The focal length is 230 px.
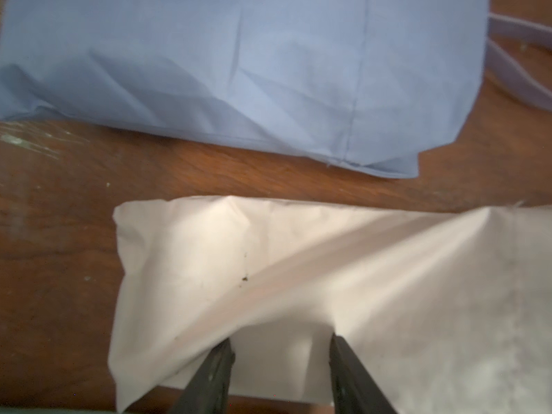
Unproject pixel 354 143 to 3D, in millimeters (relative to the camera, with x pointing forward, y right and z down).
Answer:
(81, 28, -21)

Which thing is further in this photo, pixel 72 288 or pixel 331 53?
pixel 72 288

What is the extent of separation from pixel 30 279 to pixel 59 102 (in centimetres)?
8.5

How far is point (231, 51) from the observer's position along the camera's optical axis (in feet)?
0.265

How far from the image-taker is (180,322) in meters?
0.098

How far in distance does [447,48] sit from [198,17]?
83 millimetres

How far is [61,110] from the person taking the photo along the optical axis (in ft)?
0.307

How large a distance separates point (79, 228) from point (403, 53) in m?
0.154

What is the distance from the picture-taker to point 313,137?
82 mm

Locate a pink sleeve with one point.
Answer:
[351, 268]

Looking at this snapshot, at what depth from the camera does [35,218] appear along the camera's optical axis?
119 millimetres

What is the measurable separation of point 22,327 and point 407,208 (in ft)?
0.627

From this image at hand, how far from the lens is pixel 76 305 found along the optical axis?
113 mm

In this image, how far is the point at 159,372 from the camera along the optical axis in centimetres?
9.5

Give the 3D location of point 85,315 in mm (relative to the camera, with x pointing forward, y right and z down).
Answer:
(112, -91, 49)

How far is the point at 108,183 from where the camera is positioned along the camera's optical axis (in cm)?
11.6

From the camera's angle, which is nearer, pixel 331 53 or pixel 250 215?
pixel 331 53
